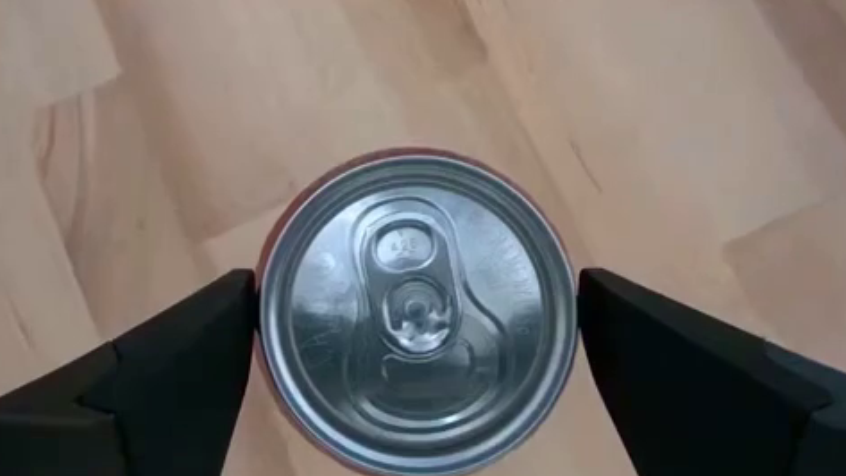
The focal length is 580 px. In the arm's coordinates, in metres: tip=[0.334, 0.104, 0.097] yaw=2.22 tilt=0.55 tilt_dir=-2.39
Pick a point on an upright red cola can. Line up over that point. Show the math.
Upright red cola can: at (419, 314)
Where the gripper would land: (426, 288)
Offset right in the image ≈ -0.002 m
Offset up in the image ≈ -0.005 m
Image right, in the arm's axes = (cos(yaw), sin(yaw)) = (cos(2.22), sin(2.22)) = (-0.605, 0.797)
Image up, in the arm's axes = (-sin(yaw), cos(yaw)) = (-0.797, -0.605)
Move = offset right * image right + offset up * image up = -0.002 * (-0.605, 0.797) + (-0.005) * (-0.797, -0.605) = (0.005, 0.001) m
Target = tip + move = (0.334, 0.104) + (0.005, 0.001) = (0.339, 0.105) m
Distance to move = sqrt(0.005^2 + 0.001^2) = 0.005 m
Lined up to begin with (within 0.02 m)? 0.005 < 0.02, so yes
